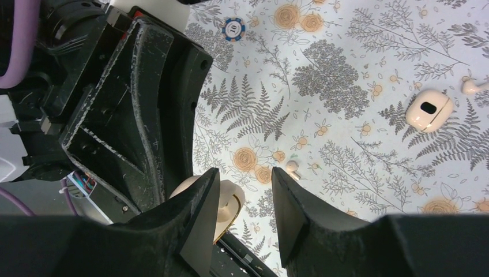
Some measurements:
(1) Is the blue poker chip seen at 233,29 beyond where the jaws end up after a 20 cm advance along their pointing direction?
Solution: yes
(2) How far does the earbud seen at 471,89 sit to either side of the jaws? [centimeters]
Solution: Approximately 29.8 cm to the right.
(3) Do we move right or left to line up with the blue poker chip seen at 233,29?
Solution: Left, I think.
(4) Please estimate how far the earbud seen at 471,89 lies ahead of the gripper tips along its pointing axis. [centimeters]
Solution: Approx. 18.1 cm.
